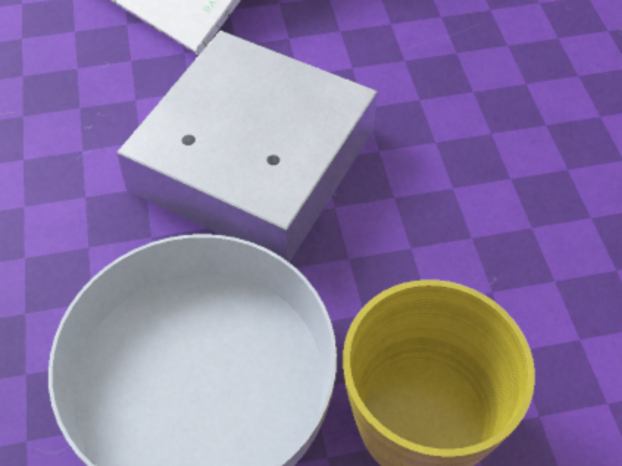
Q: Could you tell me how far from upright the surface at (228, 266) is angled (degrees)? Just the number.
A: 13
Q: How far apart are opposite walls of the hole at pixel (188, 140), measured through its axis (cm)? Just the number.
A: 0.5
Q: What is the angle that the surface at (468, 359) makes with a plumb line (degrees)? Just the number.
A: 10
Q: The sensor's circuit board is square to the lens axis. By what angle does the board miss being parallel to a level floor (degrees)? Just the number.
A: 33
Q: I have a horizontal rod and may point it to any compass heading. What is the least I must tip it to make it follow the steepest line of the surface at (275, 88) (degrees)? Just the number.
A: 0
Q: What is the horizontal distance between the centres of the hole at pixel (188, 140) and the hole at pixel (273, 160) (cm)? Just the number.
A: 3.0
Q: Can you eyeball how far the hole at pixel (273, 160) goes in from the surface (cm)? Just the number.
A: 0.5
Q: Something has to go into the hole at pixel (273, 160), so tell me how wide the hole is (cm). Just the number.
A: 0.5
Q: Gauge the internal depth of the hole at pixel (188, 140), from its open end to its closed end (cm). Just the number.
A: 0.4
